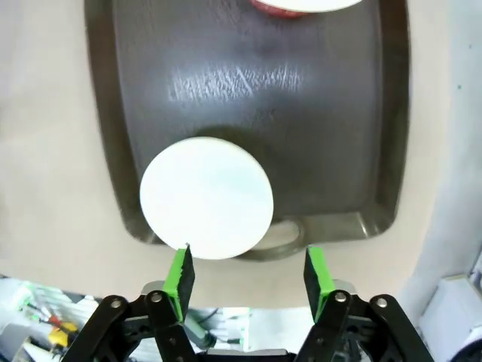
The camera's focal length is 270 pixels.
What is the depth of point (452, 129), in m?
1.080
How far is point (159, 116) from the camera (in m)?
0.246
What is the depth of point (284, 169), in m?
0.263
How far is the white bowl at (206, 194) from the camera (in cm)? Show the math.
Real size ≈ 11.1 cm
Opposite edges: (140, 198), (272, 198)
Size in the image = 272 − 140 = 132 px
Distance = focal length × real size / size in the image = 270 × 11.1 / 132 = 22.7 cm
